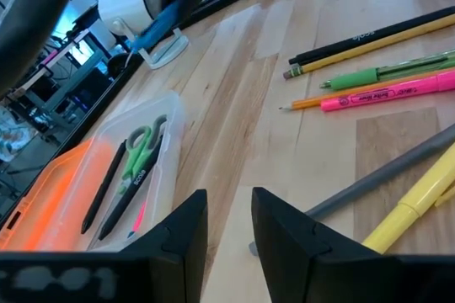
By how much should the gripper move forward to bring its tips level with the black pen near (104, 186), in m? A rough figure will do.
Looks like 0.19 meters.

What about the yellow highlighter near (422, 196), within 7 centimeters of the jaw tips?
Nope.

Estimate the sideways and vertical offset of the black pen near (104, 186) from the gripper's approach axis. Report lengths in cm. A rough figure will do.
Move the gripper 13 centimeters left and 9 centimeters down.

